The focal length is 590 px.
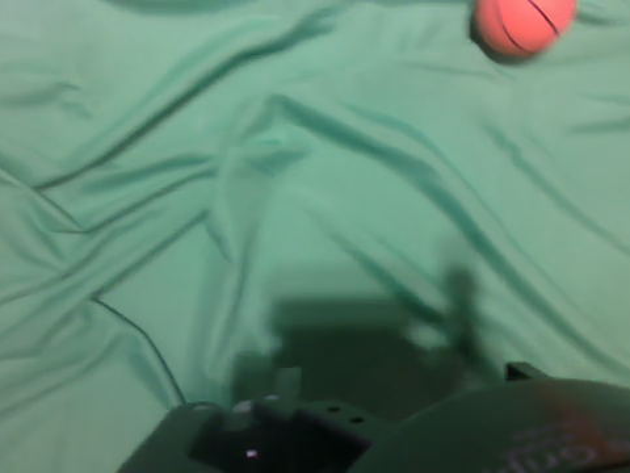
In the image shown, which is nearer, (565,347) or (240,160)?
(240,160)

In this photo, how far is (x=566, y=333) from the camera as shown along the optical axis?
17.30 inches

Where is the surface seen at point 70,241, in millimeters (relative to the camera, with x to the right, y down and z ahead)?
(-168, 3, 405)

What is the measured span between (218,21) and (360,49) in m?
0.098

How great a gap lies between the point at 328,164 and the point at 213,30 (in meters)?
0.119

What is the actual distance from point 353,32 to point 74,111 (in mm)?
198

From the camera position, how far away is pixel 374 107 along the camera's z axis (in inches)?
16.28

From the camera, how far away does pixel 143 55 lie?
401mm

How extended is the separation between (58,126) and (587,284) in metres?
0.389

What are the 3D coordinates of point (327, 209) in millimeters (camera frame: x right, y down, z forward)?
(9, -19, 419)

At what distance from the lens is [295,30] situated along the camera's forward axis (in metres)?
0.405

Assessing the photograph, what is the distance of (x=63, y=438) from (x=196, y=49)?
28.6 cm

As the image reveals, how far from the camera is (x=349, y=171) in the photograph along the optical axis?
1.373 ft

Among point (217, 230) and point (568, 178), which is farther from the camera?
point (568, 178)

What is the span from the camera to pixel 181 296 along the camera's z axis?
1.361ft

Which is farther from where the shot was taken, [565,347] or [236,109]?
[565,347]

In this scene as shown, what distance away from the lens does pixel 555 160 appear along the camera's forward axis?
0.428 metres

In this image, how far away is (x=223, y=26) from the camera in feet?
1.317

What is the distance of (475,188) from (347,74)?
121 millimetres

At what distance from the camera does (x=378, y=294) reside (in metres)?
0.427

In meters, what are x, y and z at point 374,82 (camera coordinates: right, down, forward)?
(0.041, -0.107, 0.413)
